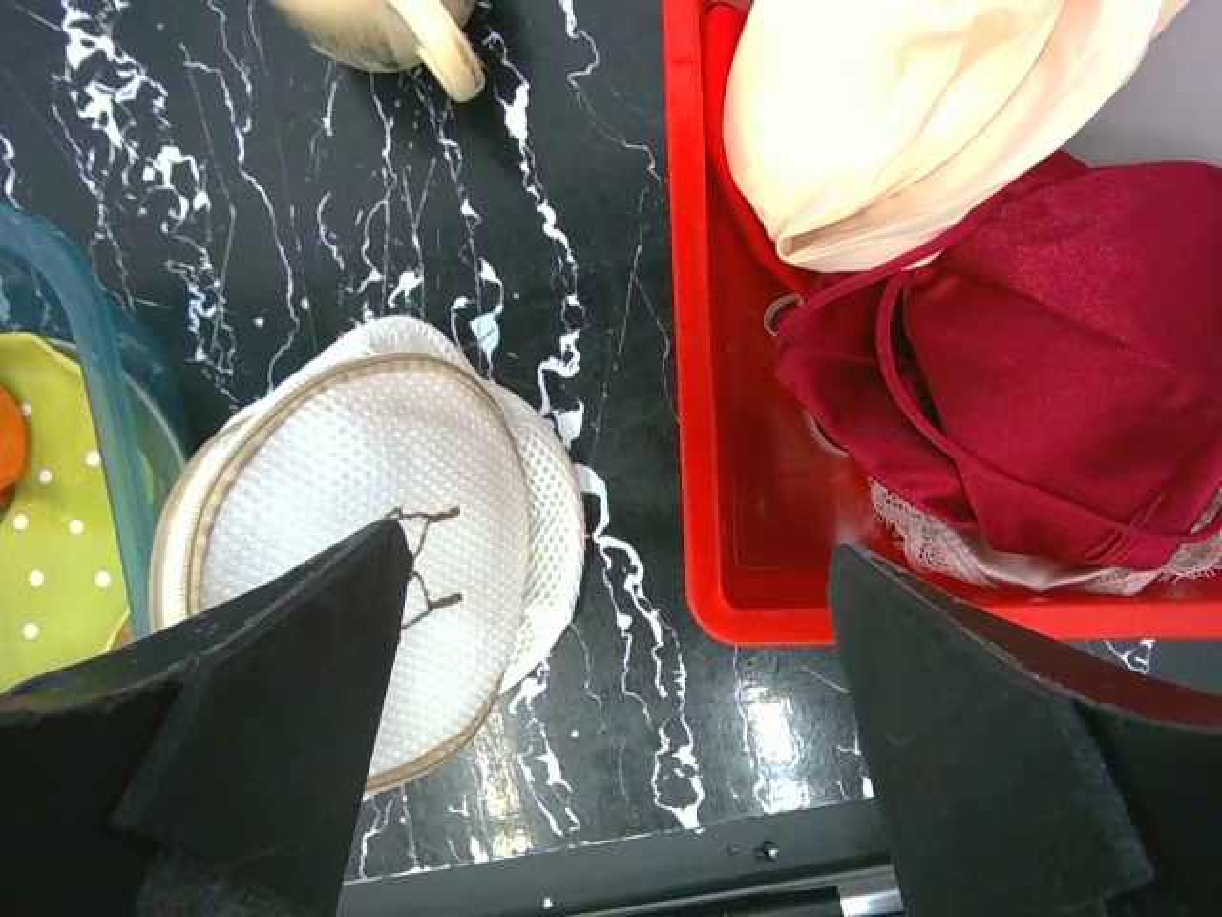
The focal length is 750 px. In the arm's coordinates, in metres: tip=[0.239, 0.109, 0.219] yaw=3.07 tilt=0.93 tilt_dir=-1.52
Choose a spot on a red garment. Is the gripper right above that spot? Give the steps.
Red garment: pixel (1024, 383)
Going straight down, the gripper lands at: (687, 530)
Gap right in the image ≈ 0.117 m
Gap up in the image ≈ 0.050 m
Image right, in the arm's axes = (cos(yaw), sin(yaw)) = (cos(3.07), sin(3.07)) = (-0.997, 0.072)
Image up, in the arm's axes = (-sin(yaw), cos(yaw)) = (-0.072, -0.997)
Move = gap right × image right + gap up × image up = 0.117 × (-0.997, 0.072) + 0.050 × (-0.072, -0.997) = (-0.120, -0.041) m
Goal = tip + move = (0.239, 0.109) + (-0.120, -0.041) = (0.119, 0.068) m
Length of the move = √((-0.120)² + (-0.041)²) = 0.127 m
Lined up (within 0.02 m)? 0.127 ≥ 0.02, so no
